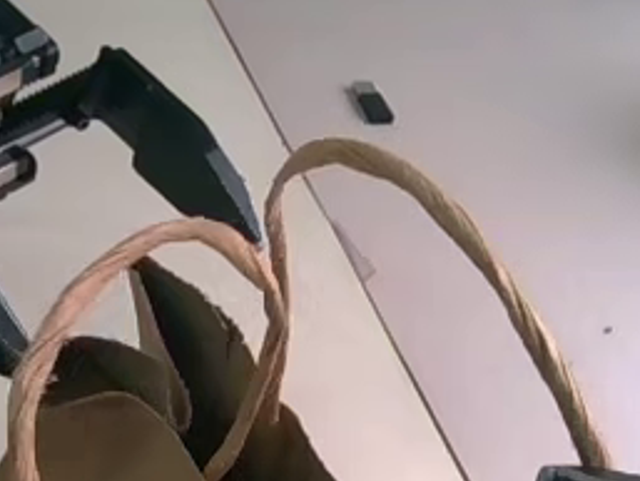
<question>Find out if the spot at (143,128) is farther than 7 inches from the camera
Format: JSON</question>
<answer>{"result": true}</answer>
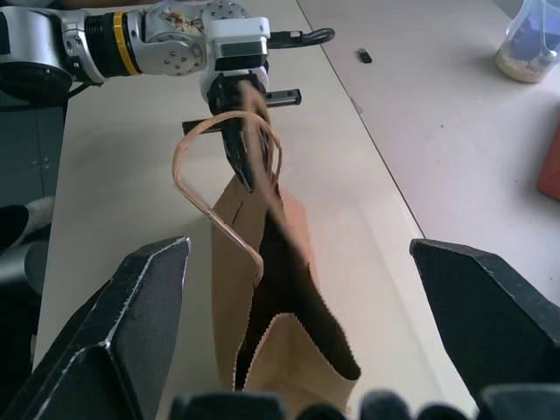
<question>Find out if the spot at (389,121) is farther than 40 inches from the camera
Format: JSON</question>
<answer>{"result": false}</answer>
